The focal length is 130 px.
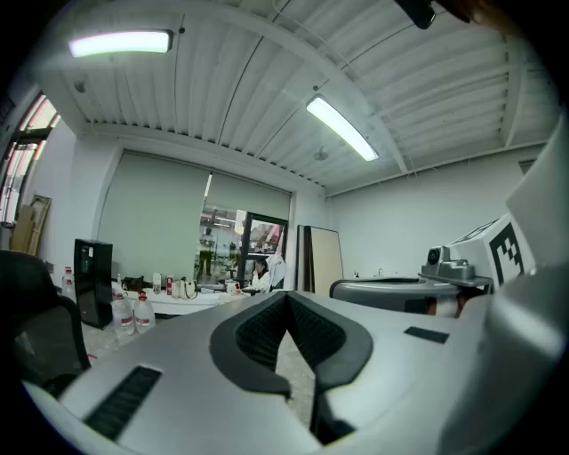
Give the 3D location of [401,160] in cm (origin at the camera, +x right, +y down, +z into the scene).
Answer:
(196.0, -112.6, 172.9)

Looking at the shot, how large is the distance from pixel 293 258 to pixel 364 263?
154.2cm

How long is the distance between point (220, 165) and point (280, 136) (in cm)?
128.2

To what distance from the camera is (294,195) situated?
3.216m

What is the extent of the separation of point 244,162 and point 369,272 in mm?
3339

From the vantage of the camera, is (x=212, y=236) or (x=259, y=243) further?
(x=259, y=243)

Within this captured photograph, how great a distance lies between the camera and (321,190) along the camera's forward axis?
352.5cm

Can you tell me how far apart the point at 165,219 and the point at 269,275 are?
79.60 inches

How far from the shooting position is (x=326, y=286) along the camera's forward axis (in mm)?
2575

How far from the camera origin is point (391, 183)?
7.677ft

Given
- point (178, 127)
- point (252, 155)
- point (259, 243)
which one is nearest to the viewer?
point (178, 127)

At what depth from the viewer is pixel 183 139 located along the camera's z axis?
5.802 ft

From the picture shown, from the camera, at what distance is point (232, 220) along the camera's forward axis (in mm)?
2578

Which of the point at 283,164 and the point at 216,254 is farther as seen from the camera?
the point at 283,164

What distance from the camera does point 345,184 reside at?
10.336ft

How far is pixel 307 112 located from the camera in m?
1.448

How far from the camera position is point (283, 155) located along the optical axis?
242.5cm

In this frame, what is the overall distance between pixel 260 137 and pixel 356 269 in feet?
10.558

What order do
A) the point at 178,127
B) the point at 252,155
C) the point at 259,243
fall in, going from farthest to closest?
the point at 259,243 → the point at 252,155 → the point at 178,127

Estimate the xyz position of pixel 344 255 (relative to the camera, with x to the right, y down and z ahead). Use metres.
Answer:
(1.401, 0.691, 3.026)

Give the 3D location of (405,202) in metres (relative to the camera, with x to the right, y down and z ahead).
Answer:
(2.318, -0.473, 2.074)

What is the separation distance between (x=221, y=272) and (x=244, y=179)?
196.5 cm

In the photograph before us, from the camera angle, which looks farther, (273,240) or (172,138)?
(273,240)
